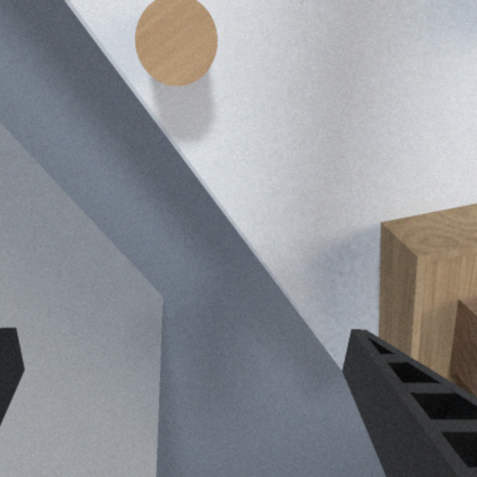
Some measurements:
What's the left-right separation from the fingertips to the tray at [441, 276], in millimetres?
Right 140 millimetres

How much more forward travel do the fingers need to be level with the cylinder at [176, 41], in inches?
Approximately 1.4 inches

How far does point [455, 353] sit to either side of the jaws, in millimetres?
Right 161 millimetres

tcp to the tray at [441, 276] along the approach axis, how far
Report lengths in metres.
Approximately 0.090 metres

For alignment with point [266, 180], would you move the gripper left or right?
Right

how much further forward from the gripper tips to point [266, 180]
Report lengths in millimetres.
Approximately 88 millimetres

